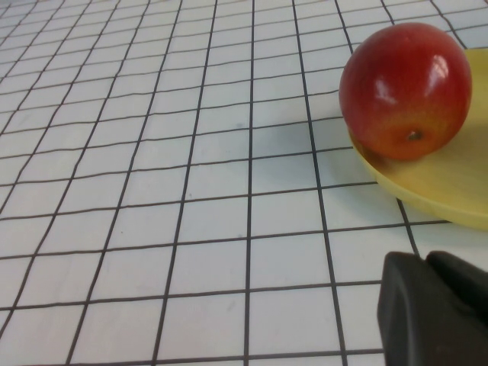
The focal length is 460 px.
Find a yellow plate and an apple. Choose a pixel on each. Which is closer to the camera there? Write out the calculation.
Yellow plate: at (444, 184), depth ≈ 29.7 cm
Apple: at (406, 85), depth ≈ 26.9 cm
Comparison: 26.9 < 29.7
Answer: apple
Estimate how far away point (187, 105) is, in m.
0.427
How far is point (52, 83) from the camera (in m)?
0.509
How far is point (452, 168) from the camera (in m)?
0.305
